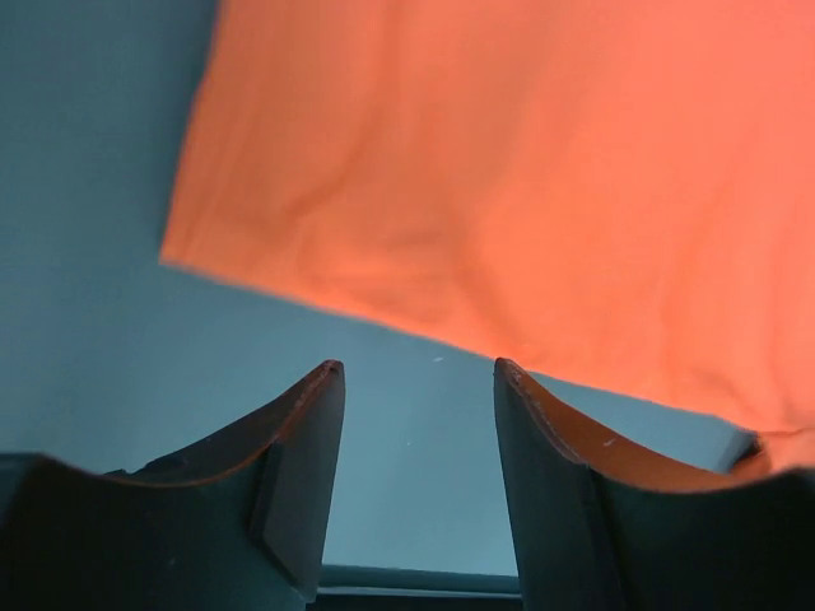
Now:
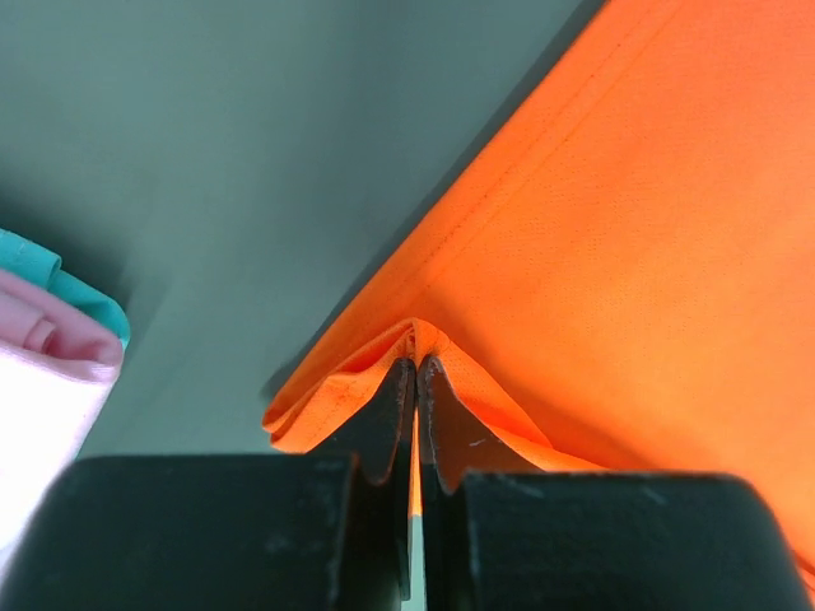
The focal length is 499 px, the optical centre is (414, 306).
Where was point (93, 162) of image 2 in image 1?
out of view
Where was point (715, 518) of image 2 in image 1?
on the gripper
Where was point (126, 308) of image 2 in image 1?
out of view
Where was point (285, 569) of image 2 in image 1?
on the gripper
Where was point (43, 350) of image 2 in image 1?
out of view
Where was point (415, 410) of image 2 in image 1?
on the gripper
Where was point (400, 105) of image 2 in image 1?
out of view
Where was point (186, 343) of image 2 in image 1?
out of view
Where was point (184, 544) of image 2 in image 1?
on the gripper
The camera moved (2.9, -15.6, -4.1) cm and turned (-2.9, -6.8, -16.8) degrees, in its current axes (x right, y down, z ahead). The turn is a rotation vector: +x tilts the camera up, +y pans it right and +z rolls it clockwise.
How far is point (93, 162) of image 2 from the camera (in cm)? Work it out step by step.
Match in image 1: out of view, so can't triangulate
Estimated depth ≈ 14.7 cm
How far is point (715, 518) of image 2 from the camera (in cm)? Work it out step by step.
Match in image 1: it moves with the camera, so can't triangulate
Estimated depth ≈ 3.1 cm
